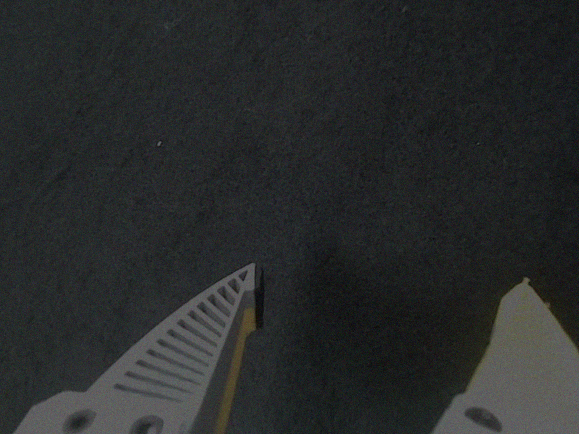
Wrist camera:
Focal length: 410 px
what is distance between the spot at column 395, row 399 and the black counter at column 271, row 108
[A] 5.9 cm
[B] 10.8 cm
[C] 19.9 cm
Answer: [B] 10.8 cm
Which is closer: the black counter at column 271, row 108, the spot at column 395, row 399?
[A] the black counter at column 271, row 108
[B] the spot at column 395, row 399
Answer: [B] the spot at column 395, row 399
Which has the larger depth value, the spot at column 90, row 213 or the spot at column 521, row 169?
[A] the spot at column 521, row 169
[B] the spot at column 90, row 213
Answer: [B] the spot at column 90, row 213
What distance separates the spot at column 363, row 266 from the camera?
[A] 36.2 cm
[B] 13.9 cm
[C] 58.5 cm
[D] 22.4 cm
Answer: [B] 13.9 cm
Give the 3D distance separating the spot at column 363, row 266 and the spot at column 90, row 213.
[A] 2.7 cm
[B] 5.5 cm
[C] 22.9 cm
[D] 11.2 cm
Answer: [D] 11.2 cm
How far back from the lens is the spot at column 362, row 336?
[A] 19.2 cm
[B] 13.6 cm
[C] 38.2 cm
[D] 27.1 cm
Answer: [B] 13.6 cm
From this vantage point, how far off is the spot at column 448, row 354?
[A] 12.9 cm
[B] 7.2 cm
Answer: [A] 12.9 cm
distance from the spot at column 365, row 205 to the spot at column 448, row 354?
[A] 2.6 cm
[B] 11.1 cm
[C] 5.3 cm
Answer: [C] 5.3 cm
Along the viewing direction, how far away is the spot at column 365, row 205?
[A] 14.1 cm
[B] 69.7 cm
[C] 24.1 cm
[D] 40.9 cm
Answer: [A] 14.1 cm
